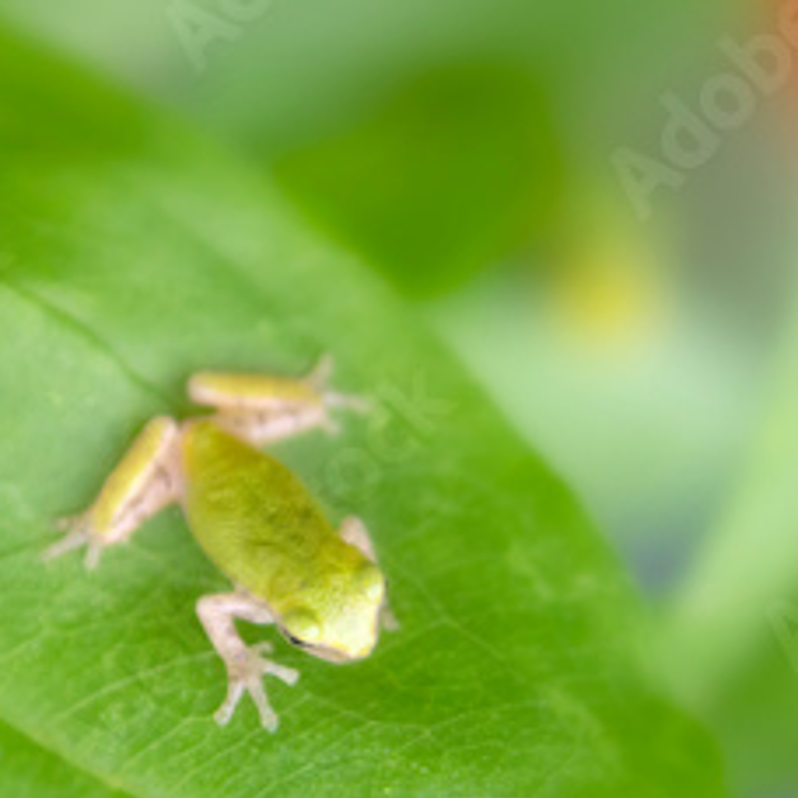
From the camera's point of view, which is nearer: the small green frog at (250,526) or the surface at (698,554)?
small green frog at (250,526)
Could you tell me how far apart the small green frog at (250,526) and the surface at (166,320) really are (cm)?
1.4
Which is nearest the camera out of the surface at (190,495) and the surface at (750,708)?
surface at (190,495)
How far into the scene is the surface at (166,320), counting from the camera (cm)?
13.5
